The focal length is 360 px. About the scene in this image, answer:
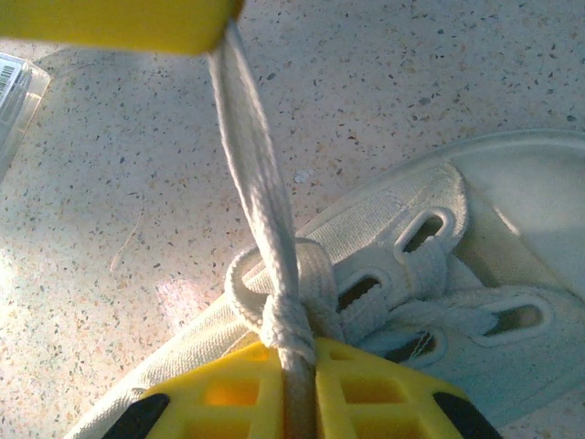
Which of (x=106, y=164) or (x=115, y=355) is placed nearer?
(x=115, y=355)

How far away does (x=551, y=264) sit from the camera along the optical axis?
104mm

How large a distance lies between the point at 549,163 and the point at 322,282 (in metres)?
0.08

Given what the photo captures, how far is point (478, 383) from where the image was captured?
0.340 ft

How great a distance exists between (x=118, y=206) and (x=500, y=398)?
0.21m

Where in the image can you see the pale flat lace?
(251, 155)

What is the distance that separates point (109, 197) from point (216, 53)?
0.583ft

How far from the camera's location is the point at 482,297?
0.342ft

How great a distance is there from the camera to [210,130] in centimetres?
20.8

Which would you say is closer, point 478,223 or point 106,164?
point 478,223

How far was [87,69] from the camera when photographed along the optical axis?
24.7 cm

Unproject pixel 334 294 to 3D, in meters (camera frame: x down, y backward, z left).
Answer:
(0.019, -0.098, -0.011)

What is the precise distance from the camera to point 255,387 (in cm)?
6.9

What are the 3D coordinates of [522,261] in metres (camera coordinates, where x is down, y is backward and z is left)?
(0.011, -0.108, -0.069)

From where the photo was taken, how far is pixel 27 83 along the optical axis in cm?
24.7

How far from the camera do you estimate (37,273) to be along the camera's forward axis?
8.76 inches

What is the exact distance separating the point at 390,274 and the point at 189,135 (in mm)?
152

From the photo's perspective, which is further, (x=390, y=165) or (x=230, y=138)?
(x=390, y=165)
